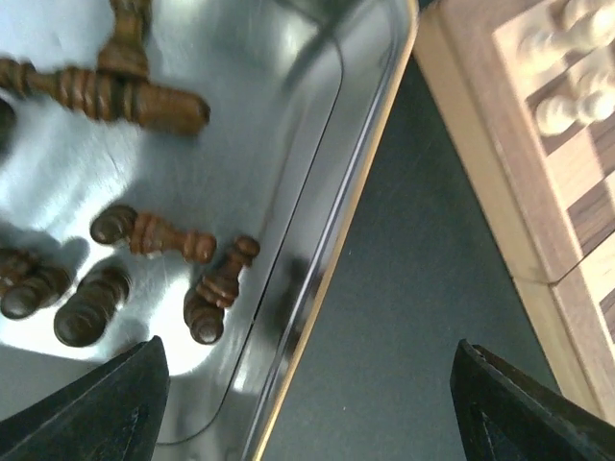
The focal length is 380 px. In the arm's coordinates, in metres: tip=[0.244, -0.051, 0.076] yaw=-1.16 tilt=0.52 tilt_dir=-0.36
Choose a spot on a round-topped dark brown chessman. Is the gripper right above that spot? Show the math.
Round-topped dark brown chessman: at (82, 321)
Going straight down, the gripper lands at: (254, 301)
Offset right in the picture ~ -0.056 m
Offset up in the picture ~ 0.008 m (as if seen from straight overhead; perspective puts the point's pixel below the landing spot)
Picture right, in the arm's axes = (cos(yaw), sin(yaw)) = (cos(-1.16), sin(-1.16)) = (0.399, -0.917)
Picture up, in the arm's axes = (-sin(yaw), cos(yaw)) = (0.917, 0.399)
Move = offset right * picture right + offset up * picture up = -0.056 * (0.399, -0.917) + 0.008 * (0.917, 0.399) = (-0.015, 0.055) m
New position = tip + move = (0.244, -0.051) + (-0.015, 0.055) = (0.229, 0.004) m
Length of the move = sqrt((-0.015)**2 + 0.055**2) = 0.057 m
Lined up (within 0.02 m)? 0.057 >= 0.02, so no
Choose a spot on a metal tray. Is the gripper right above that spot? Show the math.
Metal tray: at (293, 76)
Going straight down, the gripper lands at: (254, 301)
Offset right in the picture ~ 0.016 m
Offset up in the picture ~ 0.092 m
Picture right, in the arm's axes = (cos(yaw), sin(yaw)) = (cos(-1.16), sin(-1.16)) = (0.399, -0.917)
Picture up, in the arm's axes = (-sin(yaw), cos(yaw)) = (0.917, 0.399)
Move = offset right * picture right + offset up * picture up = 0.016 * (0.399, -0.917) + 0.092 * (0.917, 0.399) = (0.091, 0.022) m
New position = tip + move = (0.244, -0.051) + (0.091, 0.022) = (0.335, -0.029) m
Length of the move = sqrt(0.091**2 + 0.022**2) = 0.094 m
Lined up (within 0.02 m)? 0.094 >= 0.02, so no
